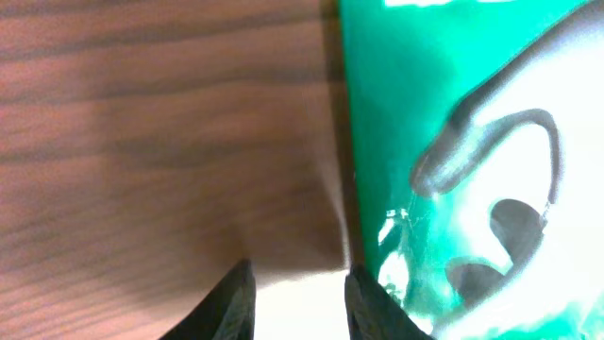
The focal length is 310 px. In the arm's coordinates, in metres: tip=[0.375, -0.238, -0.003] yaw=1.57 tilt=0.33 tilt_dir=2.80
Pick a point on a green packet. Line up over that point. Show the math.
Green packet: pixel (475, 74)
Going straight down, the gripper lands at: (300, 271)
Error right in the picture ≈ 0.046 m
Error up in the picture ≈ 0.062 m
Picture right, in the arm's axes = (cos(yaw), sin(yaw)) = (cos(1.57), sin(1.57)) = (0.001, 1.000)
Picture up, in the arm's axes = (-sin(yaw), cos(yaw)) = (-1.000, 0.001)
Move = error right × picture right + error up × picture up = 0.046 × (0.001, 1.000) + 0.062 × (-1.000, 0.001) = (-0.062, 0.046) m
New position = tip + move = (0.375, -0.238) + (-0.062, 0.046) = (0.313, -0.192) m
Distance to move = √((-0.062)² + 0.046²) = 0.077 m
Lined up to begin with (within 0.02 m)? 0.077 ≥ 0.02, so no
